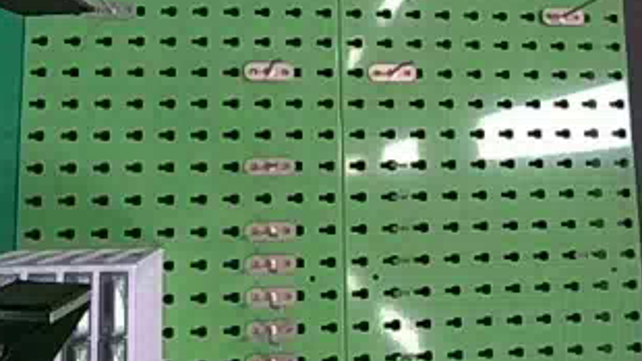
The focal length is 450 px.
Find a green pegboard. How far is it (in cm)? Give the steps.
Position in the image: (456, 200)
Endpoints: (23, 143), (630, 143)
Size in the image = 630 - 23 = 607 px
Physical size ≈ 98.8 cm
Distance = focal length * physical size / size in the image = 450 * 98.8 / 607 = 73.2 cm
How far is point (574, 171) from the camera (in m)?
0.738
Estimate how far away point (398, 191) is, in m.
0.716
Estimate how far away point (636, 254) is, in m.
0.733
